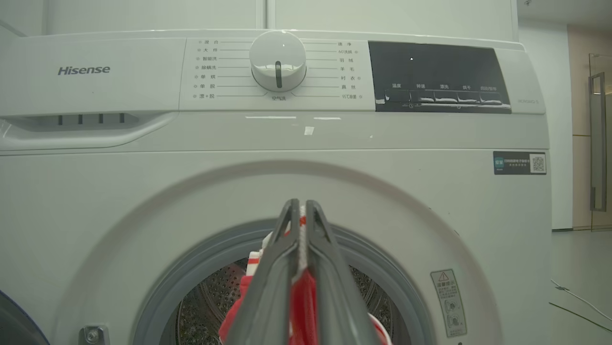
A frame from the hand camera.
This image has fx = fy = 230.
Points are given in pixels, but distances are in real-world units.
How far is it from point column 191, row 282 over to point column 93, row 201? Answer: That's roughly 12.1 cm.
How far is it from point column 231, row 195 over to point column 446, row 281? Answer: That's roughly 24.2 cm.
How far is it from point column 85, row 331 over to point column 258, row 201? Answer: That's roughly 21.8 cm.
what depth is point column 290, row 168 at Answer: Roughly 22.8 cm from the viewpoint.
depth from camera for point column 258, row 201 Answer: I'd estimate 23.2 cm.
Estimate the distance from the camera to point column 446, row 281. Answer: It's 24.4 cm away.
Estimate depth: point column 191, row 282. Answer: Estimated at 23.2 cm.
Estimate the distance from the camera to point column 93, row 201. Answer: Roughly 21.5 cm from the viewpoint.
